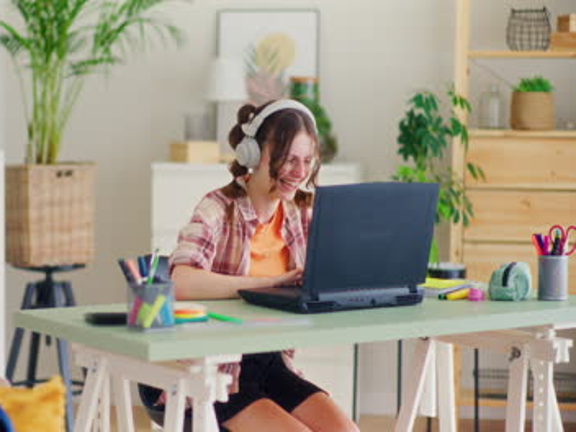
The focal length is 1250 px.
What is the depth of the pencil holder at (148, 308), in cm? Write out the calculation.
Endpoints: (128, 305), (173, 305)
Actual size: about 9.2 cm
Size in the image = 173 - 128 = 45 px
Distance = focal length * actual size / size in the image = 1250 * 9.2 / 45 = 255.6 cm
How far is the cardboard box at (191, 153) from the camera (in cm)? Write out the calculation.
Endpoints: (169, 151), (220, 151)
Actual size: about 21.4 cm
Size in the image = 220 - 169 = 51 px
Distance = focal length * actual size / size in the image = 1250 * 21.4 / 51 = 524.5 cm
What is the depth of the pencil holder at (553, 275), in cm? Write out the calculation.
Endpoints: (553, 255), (553, 301)
Actual size: about 11.7 cm
Size in the image = 301 - 255 = 46 px
Distance = focal length * actual size / size in the image = 1250 * 11.7 / 46 = 317.9 cm
